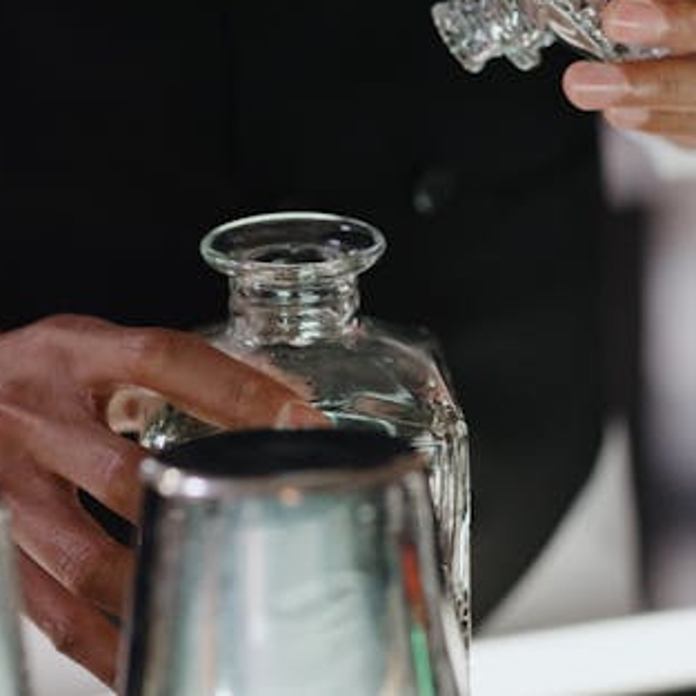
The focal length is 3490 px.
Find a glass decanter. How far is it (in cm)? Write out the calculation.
Position in the image: (336, 356)
Endpoints: (230, 223), (465, 637)
Apparent size = √((465 − 230)² + (637 − 223)²) = 476 px
True size ≈ 14.7 cm
Distance from the camera = focal length × true size ÷ apparent size = 3490 × 14.7 ÷ 476 = 107.8 cm
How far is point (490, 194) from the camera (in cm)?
161.6
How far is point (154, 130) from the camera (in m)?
1.532
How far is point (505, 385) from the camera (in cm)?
166.0
